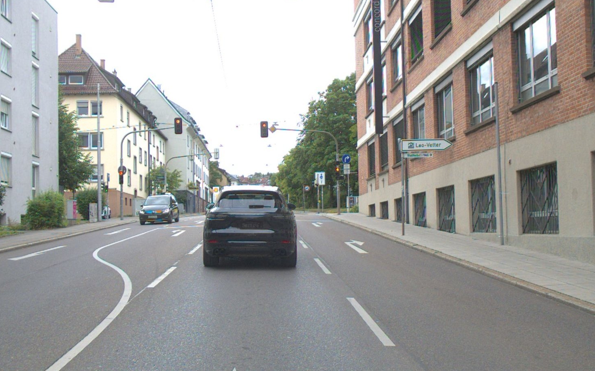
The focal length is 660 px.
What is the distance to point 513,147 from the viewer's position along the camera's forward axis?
17388 mm

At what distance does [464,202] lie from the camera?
2164cm

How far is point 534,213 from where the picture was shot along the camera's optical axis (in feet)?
54.7

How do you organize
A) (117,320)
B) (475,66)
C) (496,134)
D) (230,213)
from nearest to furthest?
(117,320) → (230,213) → (496,134) → (475,66)

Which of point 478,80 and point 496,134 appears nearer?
point 496,134

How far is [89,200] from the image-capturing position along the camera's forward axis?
41.1 m

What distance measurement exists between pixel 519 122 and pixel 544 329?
10.5 metres

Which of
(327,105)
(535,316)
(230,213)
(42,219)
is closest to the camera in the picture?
(535,316)

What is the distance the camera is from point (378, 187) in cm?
3770

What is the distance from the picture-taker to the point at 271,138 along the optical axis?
4394 cm

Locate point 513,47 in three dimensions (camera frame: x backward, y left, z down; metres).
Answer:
(-17.47, -5.67, -3.47)

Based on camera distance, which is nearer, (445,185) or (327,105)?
(445,185)

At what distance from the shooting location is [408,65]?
2948cm

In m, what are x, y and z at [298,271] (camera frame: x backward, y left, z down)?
(-13.10, -0.02, 1.65)

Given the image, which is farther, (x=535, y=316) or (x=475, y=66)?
(x=475, y=66)

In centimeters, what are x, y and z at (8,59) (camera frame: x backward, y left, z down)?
(-3370, 1502, -626)

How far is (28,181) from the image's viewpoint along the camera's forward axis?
35.6 m

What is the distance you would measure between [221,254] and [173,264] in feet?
5.76

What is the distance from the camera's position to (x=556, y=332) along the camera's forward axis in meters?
7.48

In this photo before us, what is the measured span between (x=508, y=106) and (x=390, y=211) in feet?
53.9

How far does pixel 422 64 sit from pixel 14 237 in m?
17.7

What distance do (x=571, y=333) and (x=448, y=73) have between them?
658 inches

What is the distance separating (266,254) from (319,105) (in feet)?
190
